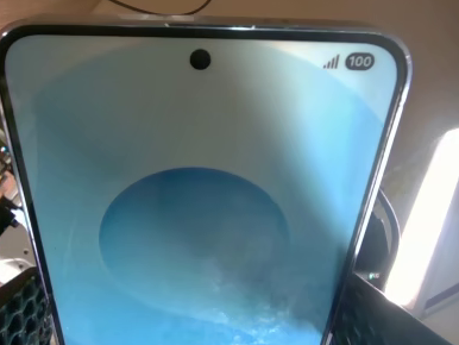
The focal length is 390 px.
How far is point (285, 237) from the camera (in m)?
0.08
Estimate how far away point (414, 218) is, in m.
1.87
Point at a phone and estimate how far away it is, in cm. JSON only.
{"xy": [200, 129], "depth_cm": 7.1}
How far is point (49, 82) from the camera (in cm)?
6.8
